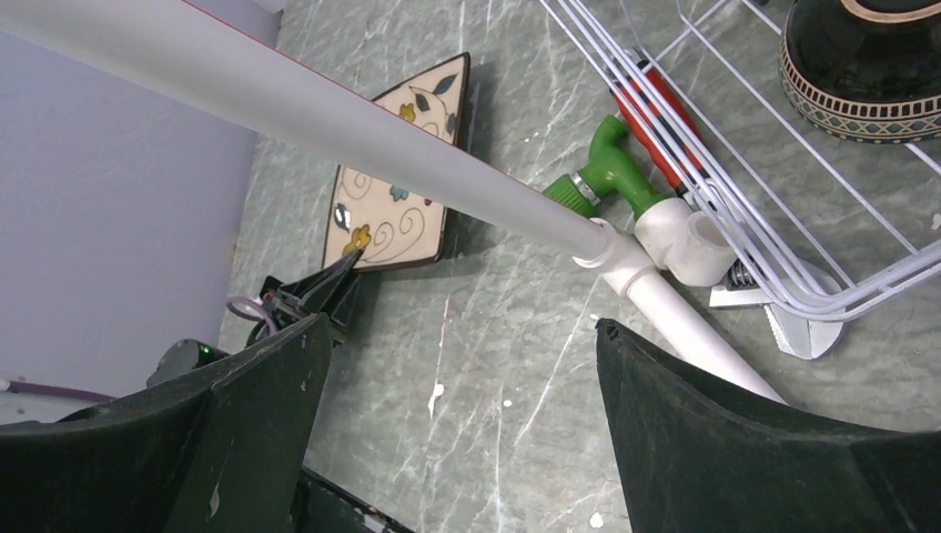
To place the pipe at (151, 41) at the rack at (776, 163), the robot would have to move it horizontally to the right in the image.
The depth of the rack at (776, 163) relative to the pipe at (151, 41), from the camera's perspective: farther.
